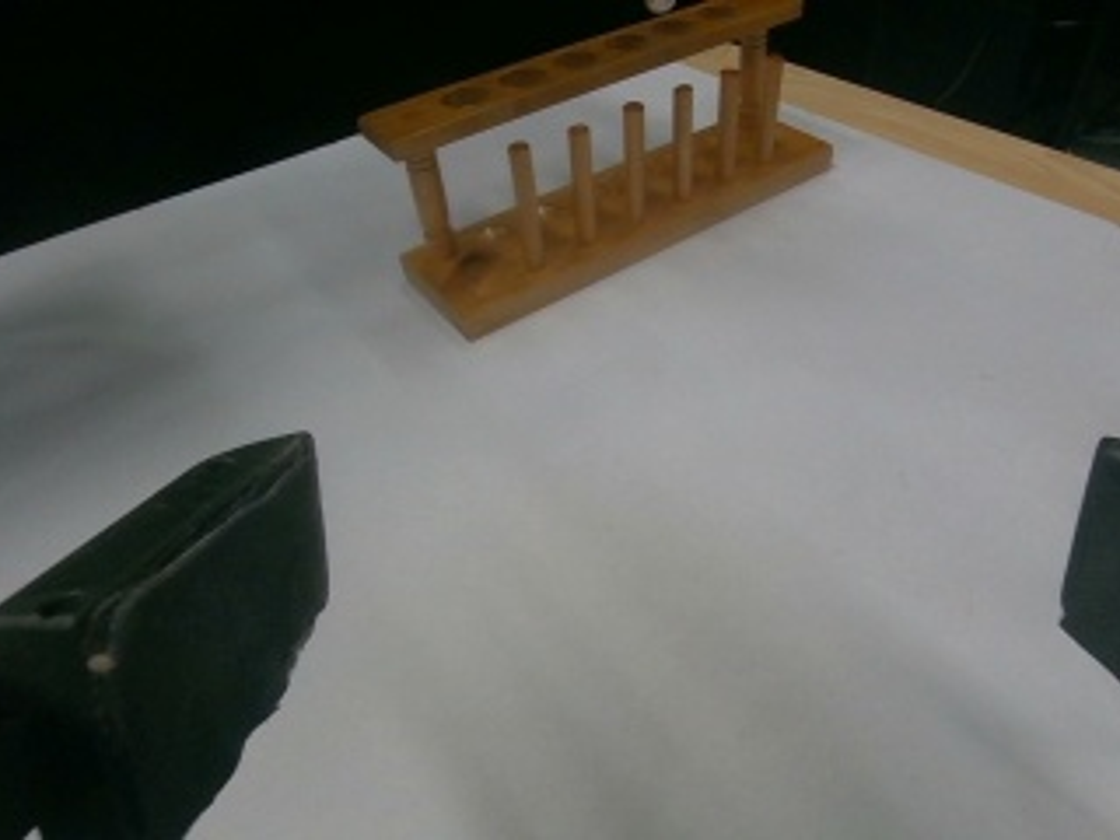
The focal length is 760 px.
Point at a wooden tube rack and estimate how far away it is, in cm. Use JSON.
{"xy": [498, 267], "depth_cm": 36.1}
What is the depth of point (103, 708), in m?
0.056
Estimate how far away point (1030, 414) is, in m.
0.293
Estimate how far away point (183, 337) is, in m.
0.362
